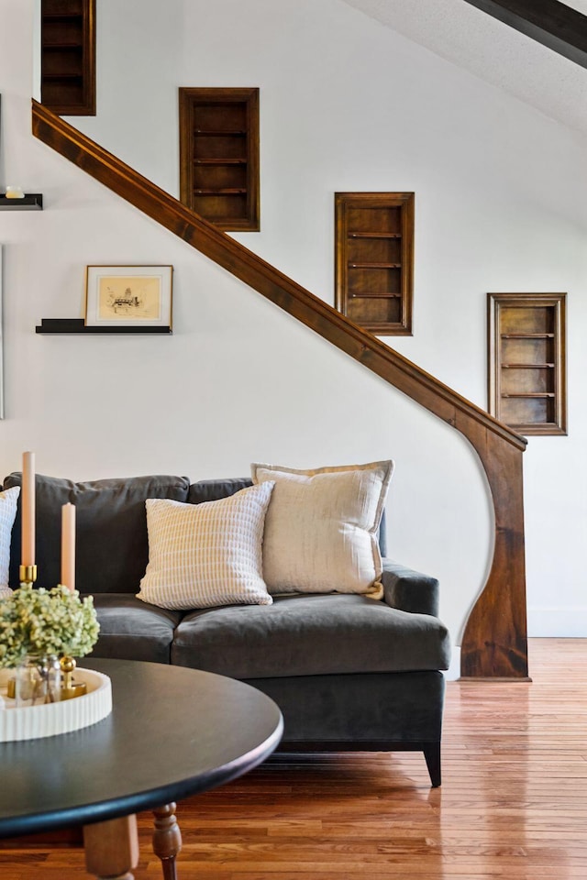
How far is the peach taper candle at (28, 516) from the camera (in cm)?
152.7
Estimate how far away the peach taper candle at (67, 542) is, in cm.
152.0
